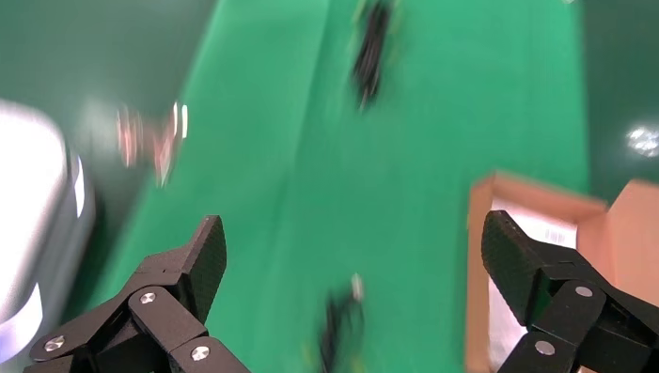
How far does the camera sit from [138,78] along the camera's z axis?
483 millimetres

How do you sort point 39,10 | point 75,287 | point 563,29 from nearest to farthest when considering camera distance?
point 75,287
point 39,10
point 563,29

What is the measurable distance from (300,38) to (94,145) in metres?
0.29

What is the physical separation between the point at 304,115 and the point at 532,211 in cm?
33.8

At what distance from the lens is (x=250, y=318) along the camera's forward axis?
423mm

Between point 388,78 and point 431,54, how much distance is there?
0.09 metres

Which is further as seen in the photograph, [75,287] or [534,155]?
[534,155]

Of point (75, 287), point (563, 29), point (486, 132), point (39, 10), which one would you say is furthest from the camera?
point (563, 29)

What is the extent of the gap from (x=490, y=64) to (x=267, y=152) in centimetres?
39.8

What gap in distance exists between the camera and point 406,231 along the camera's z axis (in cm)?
50.8

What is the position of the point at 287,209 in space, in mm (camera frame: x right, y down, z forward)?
(-49, 26, 476)

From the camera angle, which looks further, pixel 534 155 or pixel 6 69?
pixel 534 155

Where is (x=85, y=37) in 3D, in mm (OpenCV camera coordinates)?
(-287, -175, 483)

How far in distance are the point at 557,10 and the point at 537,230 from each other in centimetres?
45.4

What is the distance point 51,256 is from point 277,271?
0.22 meters

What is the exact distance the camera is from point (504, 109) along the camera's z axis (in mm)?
627

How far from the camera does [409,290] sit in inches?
18.92

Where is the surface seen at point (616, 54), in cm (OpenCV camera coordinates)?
(52.8, -24.4, 76.2)

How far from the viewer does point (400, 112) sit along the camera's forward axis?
22.51 inches

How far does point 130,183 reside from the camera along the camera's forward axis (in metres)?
0.44

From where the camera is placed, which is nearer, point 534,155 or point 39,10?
point 39,10

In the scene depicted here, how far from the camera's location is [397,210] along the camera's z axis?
1.690 ft

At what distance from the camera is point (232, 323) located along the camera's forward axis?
1.367 ft
